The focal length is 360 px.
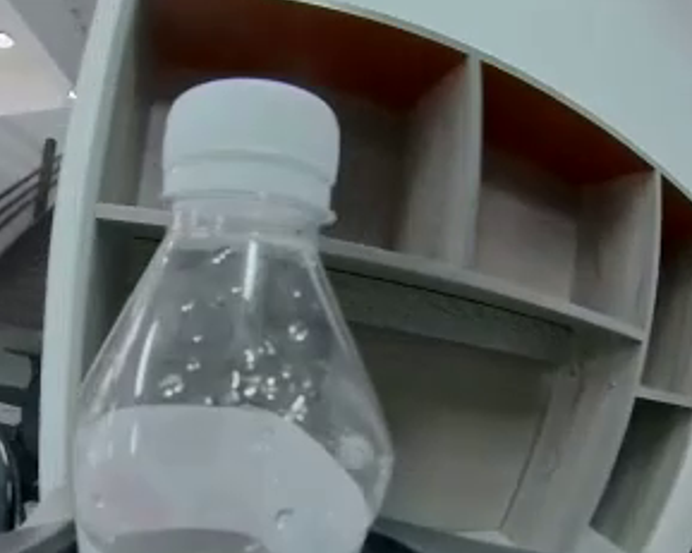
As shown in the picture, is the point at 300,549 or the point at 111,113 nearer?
the point at 300,549

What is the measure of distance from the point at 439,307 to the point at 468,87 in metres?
0.235

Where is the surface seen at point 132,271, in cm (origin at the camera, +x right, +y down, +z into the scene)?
(-21.9, -1.2, 33.6)

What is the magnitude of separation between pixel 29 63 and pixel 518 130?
4.819m

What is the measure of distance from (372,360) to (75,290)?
0.339m

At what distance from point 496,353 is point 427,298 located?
0.145 meters

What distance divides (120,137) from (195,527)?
0.332m

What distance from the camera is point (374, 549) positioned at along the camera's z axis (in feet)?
0.206

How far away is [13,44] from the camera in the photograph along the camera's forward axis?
2.531 metres

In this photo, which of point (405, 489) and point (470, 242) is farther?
point (405, 489)

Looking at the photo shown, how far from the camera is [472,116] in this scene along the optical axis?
338 millimetres

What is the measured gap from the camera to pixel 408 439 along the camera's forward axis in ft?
1.530

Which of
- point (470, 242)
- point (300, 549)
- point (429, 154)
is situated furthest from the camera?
point (429, 154)

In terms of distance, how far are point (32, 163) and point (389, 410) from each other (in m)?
5.594

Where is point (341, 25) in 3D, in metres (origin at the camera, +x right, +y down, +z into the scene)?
(0.010, -0.228, 0.318)

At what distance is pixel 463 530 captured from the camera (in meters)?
0.500

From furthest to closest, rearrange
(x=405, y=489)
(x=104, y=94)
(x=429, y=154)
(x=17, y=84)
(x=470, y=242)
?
(x=17, y=84), (x=405, y=489), (x=429, y=154), (x=470, y=242), (x=104, y=94)

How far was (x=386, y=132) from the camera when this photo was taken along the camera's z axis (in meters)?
0.459

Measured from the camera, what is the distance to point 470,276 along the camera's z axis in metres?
0.328

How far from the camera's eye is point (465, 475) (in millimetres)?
498

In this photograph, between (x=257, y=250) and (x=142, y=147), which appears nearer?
(x=257, y=250)

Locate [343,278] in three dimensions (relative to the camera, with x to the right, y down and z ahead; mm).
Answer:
(-2, 2, 412)

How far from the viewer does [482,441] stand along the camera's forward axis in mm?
505
